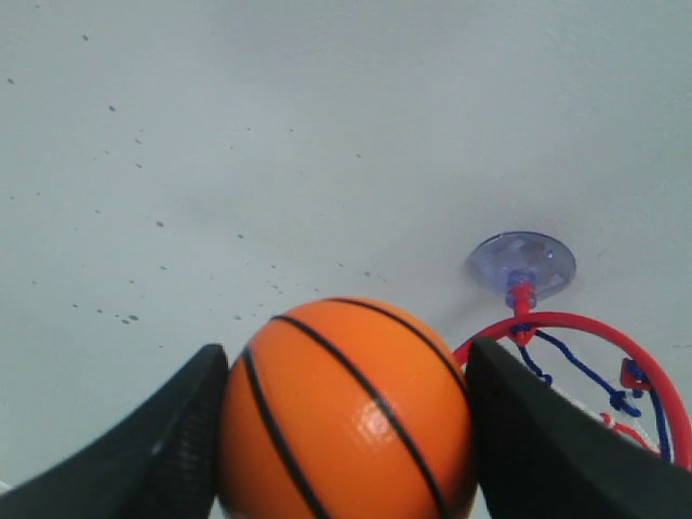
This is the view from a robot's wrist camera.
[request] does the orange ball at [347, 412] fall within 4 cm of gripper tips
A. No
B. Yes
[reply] B
